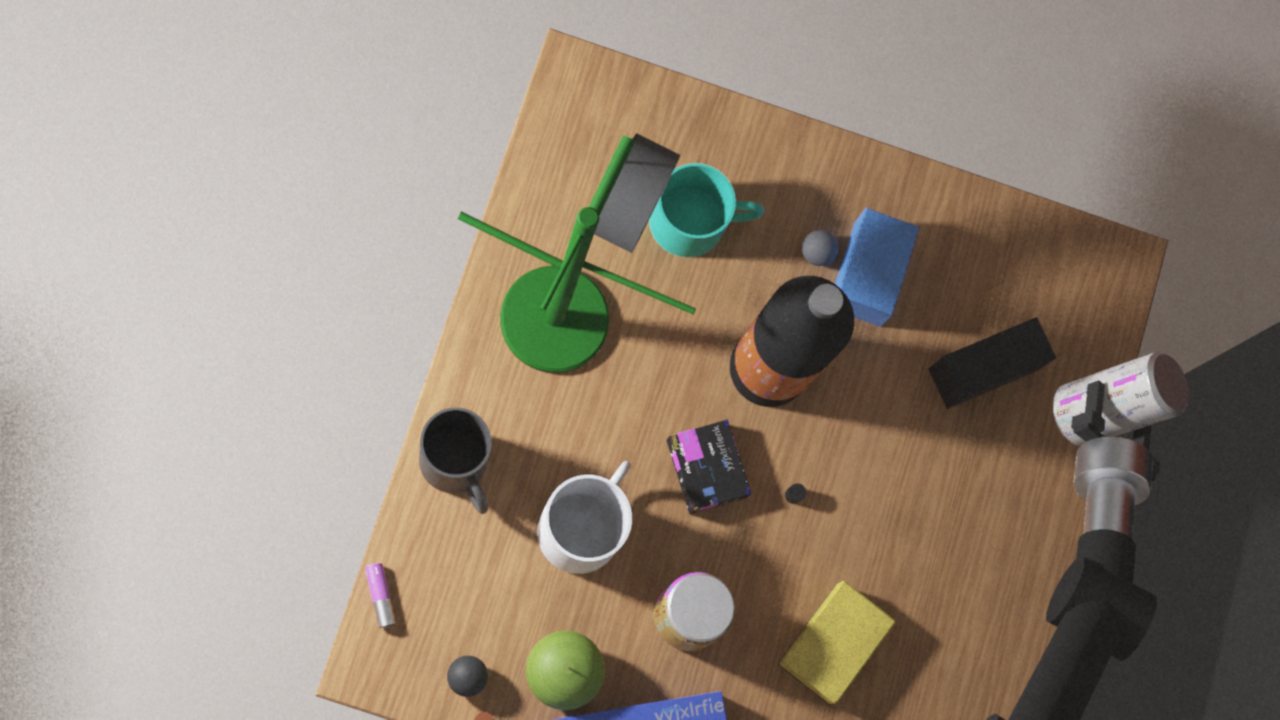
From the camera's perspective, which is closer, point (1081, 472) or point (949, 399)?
point (1081, 472)

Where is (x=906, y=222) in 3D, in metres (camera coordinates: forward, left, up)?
(2.243, -0.290, 0.150)

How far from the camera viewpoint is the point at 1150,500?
2771mm

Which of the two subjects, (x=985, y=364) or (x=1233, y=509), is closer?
(x=985, y=364)

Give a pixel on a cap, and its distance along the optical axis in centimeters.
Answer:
[795,493], 220.2 centimeters

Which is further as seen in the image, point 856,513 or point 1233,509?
point 1233,509

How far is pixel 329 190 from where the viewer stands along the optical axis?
319.1 cm

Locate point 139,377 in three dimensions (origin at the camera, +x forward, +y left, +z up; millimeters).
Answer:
(3096, 753, -26)

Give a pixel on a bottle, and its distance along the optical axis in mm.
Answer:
(791, 340), 2002 mm

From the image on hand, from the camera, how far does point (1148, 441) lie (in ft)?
6.76

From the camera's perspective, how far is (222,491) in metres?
3.07

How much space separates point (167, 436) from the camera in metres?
3.08

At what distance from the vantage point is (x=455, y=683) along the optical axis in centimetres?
210.4

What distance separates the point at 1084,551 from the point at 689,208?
60.2 cm

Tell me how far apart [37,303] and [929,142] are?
55.85 inches

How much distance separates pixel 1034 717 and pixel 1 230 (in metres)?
1.95

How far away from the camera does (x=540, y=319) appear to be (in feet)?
7.28

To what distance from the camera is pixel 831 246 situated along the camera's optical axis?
225.0 cm

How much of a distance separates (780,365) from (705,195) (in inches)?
11.70
